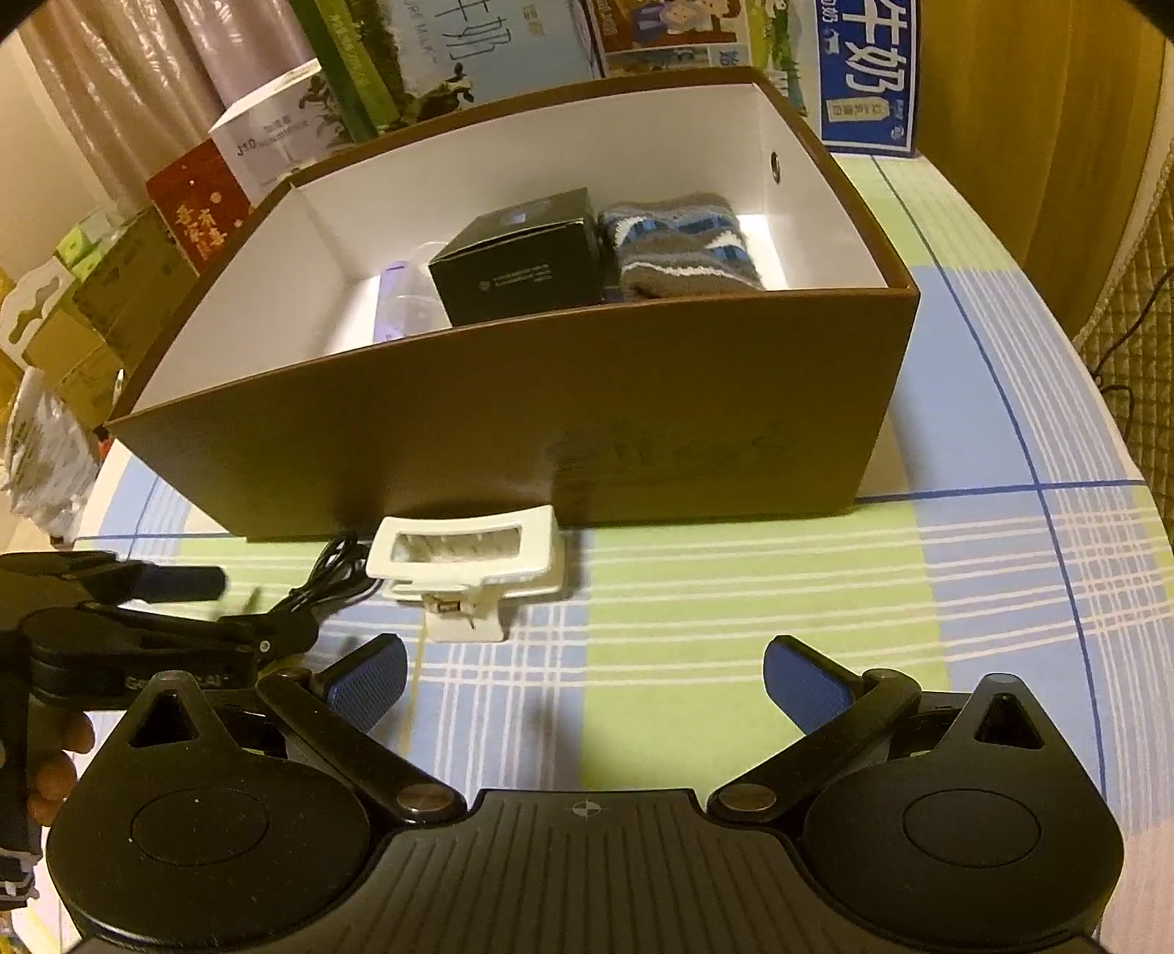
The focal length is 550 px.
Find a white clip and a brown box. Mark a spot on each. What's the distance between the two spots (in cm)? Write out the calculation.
White clip: pixel (458, 568), depth ≈ 21.9 cm
Brown box: pixel (739, 405), depth ≈ 16.7 cm
Gap across the image ≈ 11.5 cm
Depth gap = 21.9 - 16.7 = 5.2 cm
Distance = √(gap across the image² + depth gap²) = √(11.5² + 5.2²) = 12.6 cm
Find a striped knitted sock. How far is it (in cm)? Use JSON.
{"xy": [679, 246], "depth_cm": 27.1}
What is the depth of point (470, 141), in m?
0.30
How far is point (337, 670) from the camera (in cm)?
9.8
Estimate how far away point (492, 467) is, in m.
0.20
